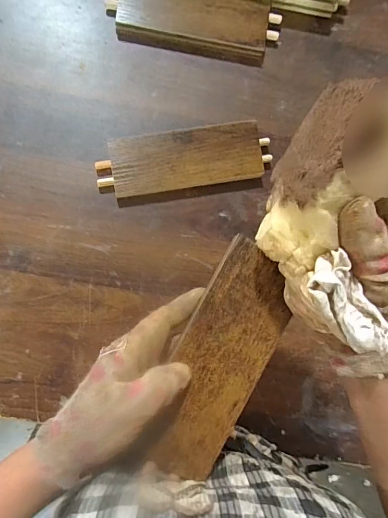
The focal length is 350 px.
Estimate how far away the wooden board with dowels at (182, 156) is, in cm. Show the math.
Opposite edges: (94, 170), (269, 144)
True size ≈ 20.9 cm
Apparent size = √((269 − 94)² + (170 − 144)²) = 177 px
Depth = focal length × true size ÷ apparent size = 350 × 20.9 ÷ 177 = 41.3 cm
